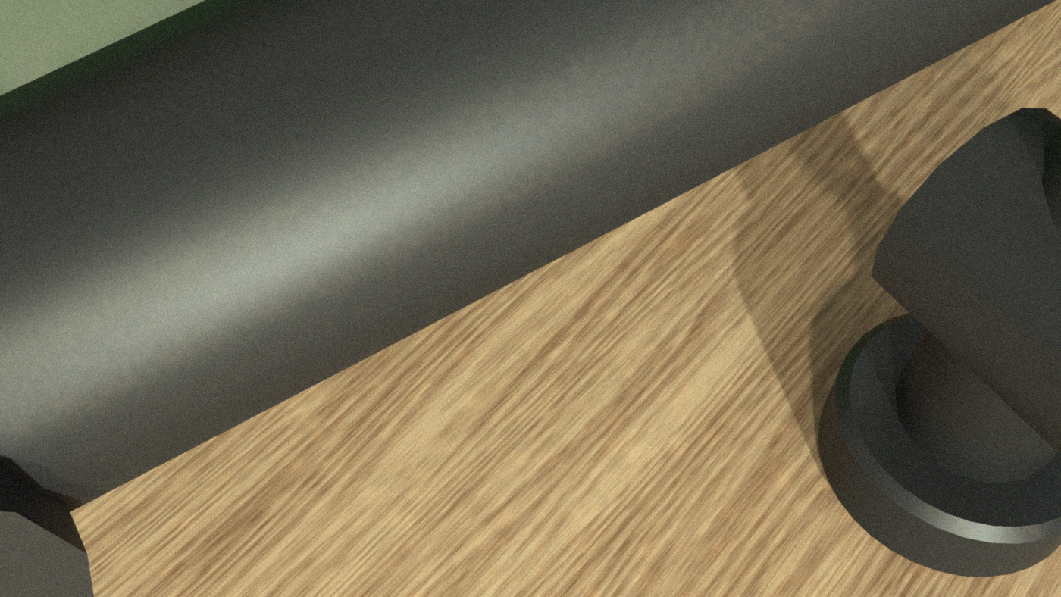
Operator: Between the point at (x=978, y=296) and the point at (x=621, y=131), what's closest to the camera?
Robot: point at (x=621, y=131)
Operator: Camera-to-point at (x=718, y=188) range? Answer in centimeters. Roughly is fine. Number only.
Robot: 48
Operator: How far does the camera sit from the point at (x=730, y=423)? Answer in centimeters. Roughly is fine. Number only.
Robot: 40
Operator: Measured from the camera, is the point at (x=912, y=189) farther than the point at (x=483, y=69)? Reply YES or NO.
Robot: YES
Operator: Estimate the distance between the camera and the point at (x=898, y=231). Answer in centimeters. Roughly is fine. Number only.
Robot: 31
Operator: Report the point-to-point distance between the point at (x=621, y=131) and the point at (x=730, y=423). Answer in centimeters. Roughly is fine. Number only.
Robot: 28
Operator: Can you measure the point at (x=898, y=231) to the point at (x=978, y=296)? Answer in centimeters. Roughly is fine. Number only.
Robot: 3
